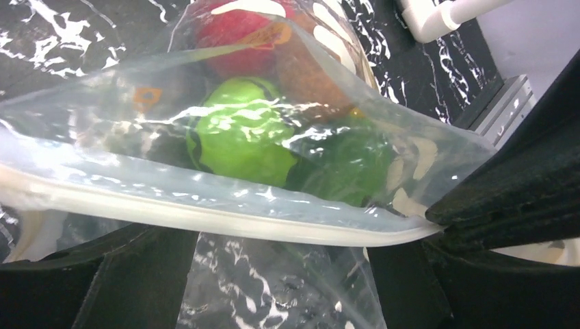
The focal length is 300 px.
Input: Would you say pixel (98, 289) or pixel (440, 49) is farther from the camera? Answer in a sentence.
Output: Pixel (440, 49) is deeper.
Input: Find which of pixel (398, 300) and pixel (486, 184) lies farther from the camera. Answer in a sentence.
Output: My answer is pixel (398, 300).
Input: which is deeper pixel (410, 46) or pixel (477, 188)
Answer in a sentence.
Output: I'd go with pixel (410, 46).
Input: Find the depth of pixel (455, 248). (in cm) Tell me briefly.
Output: Roughly 8.1 centimeters.
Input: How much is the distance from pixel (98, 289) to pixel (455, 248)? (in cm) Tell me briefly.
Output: Best guess: 9.2 centimeters.
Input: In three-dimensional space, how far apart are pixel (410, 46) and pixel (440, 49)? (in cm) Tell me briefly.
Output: approx 6.6 centimeters
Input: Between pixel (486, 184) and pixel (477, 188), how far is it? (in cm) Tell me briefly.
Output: Around 0.3 centimeters.
